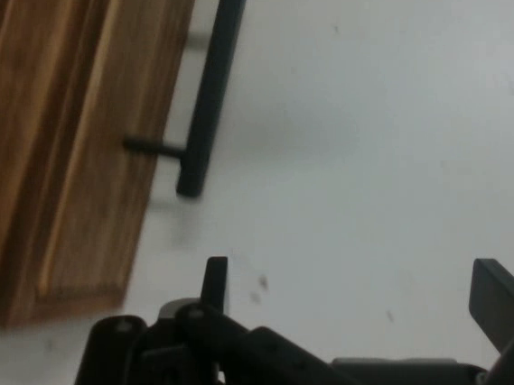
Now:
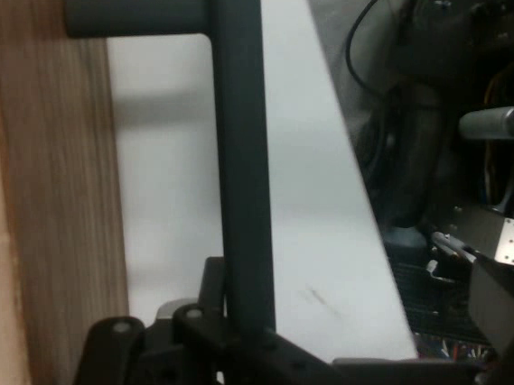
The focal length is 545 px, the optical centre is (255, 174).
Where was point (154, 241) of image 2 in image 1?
out of view
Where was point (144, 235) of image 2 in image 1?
out of view
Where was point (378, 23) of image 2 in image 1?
out of view
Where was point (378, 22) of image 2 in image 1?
out of view
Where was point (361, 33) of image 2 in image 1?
out of view
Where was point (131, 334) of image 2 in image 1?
on the gripper
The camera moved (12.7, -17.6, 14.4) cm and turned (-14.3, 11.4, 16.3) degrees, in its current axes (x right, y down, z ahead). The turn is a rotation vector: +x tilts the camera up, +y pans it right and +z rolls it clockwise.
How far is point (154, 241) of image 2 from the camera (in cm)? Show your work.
Same point in image 1: out of view, so can't triangulate
Depth ~ 24.4 cm
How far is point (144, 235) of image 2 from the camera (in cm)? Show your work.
Same point in image 1: out of view, so can't triangulate
Depth ~ 24.3 cm
